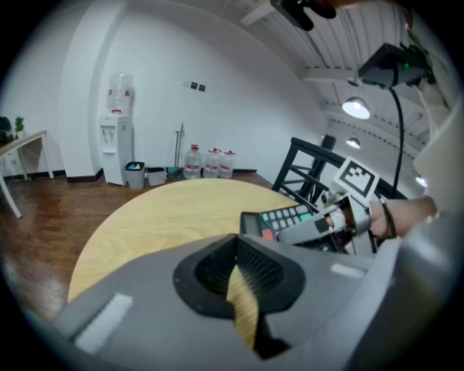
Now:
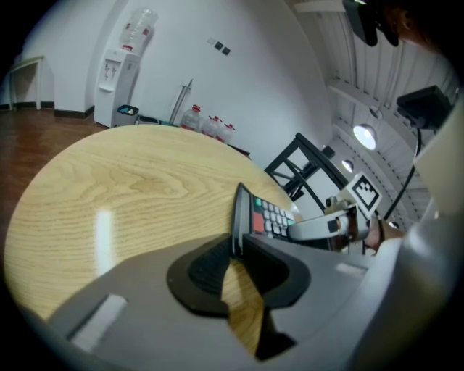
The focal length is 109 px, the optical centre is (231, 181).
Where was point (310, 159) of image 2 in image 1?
[314, 155]
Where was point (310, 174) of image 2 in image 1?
[321, 170]
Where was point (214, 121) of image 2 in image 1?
[214, 153]
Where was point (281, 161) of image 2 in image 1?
[287, 170]
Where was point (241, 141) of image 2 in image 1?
[245, 162]
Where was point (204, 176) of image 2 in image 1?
[216, 220]
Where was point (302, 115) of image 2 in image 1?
[291, 116]
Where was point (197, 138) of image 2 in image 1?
[202, 185]
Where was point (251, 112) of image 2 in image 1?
[244, 133]
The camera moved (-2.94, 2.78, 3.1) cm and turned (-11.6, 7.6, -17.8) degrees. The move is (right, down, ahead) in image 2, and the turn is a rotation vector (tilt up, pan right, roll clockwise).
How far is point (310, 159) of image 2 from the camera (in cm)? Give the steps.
Match in image 1: (314, 155)
Lens distortion: too large to triangulate
Depth ≈ 112.6 cm
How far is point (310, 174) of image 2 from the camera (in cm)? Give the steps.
Match in image 1: (321, 170)
Lens distortion: too large to triangulate
Depth ≈ 152.2 cm
